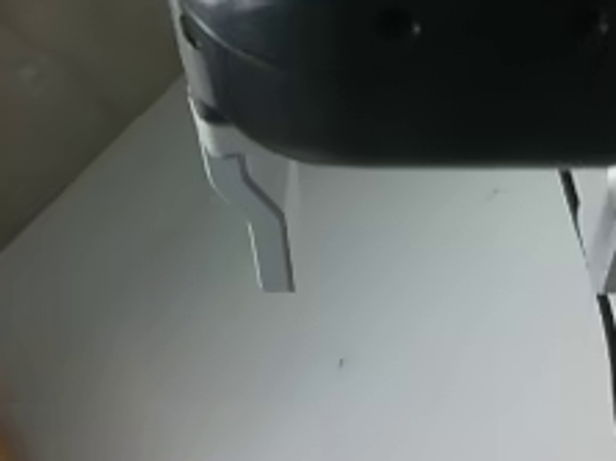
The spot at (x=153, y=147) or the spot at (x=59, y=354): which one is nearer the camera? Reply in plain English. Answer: The closer one is the spot at (x=59, y=354).
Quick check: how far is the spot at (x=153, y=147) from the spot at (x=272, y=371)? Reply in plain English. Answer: The distance is about 0.89 m.
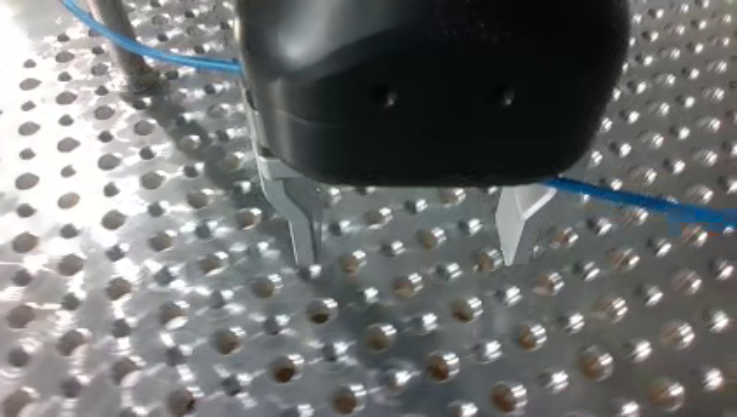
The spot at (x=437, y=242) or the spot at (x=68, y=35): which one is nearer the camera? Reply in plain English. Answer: The closer one is the spot at (x=437, y=242).
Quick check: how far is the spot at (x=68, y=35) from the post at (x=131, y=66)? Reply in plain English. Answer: The distance is about 0.06 m.
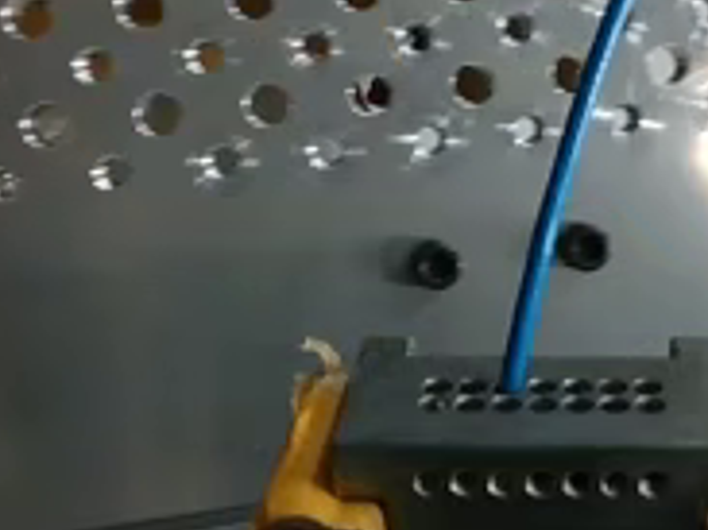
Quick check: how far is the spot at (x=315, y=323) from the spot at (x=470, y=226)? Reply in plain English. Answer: The distance is about 0.04 m.
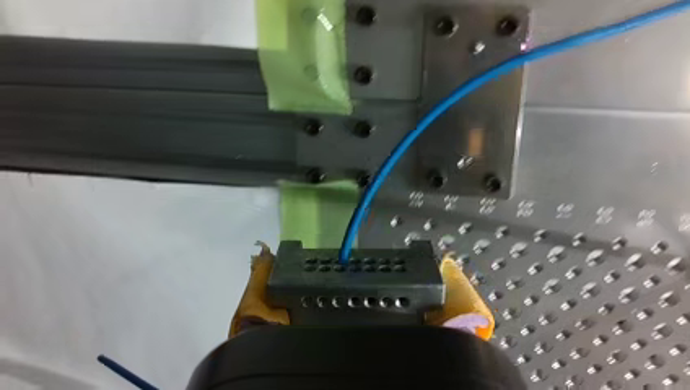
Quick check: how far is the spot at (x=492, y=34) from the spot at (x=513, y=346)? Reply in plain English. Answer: The distance is about 0.18 m.
